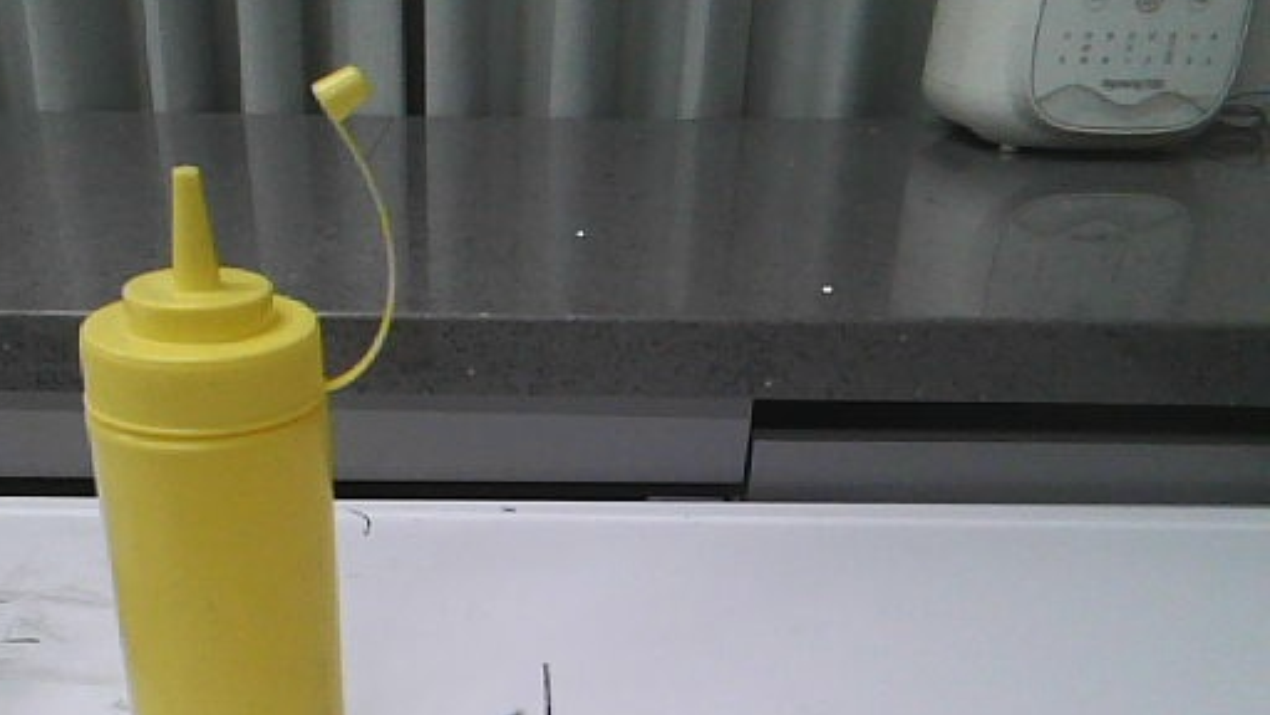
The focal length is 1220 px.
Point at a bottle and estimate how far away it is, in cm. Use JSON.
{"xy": [209, 388], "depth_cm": 29.7}
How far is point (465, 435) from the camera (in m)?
0.600
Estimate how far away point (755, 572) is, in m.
0.537
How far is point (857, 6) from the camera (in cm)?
106.6
